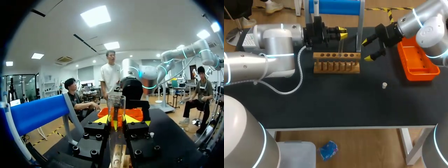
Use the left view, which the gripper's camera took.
Operator: how far past point <93, 118> is point <177, 103>, depth-wise
A rough figure will do. Tell me briefly.
Robot: Looks like 1.6 m.
Operator: Point <124, 47> is how far from the camera? A rough figure will do. Answer in a sentence.
Robot: Point <124, 47> sits about 3.1 m away.
Operator: Need to know if point <69, 68> is further from the camera than point <62, 42>. True or false?
Robot: True.
Operator: At what distance from the camera does point <129, 35> appear? A rough figure will do. Tell me briefly.
Robot: Approximately 2.1 m.
Operator: Tell me how far into the scene point <78, 80> sits, measured from the camera. A rough figure will do. Tell me briefly.
Robot: 3.3 m, roughly.
